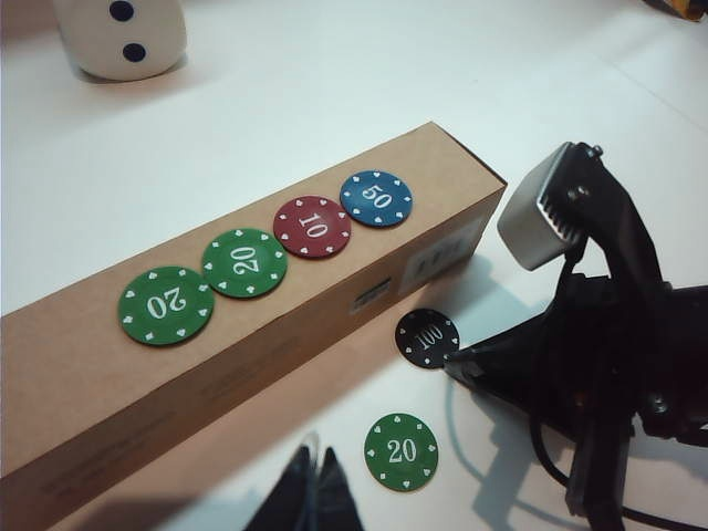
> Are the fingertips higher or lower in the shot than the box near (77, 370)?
Lower.
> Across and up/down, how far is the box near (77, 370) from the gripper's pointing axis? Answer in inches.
Left 4.1 in, down 2.1 in.
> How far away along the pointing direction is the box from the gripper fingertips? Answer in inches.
Around 3.5 in.
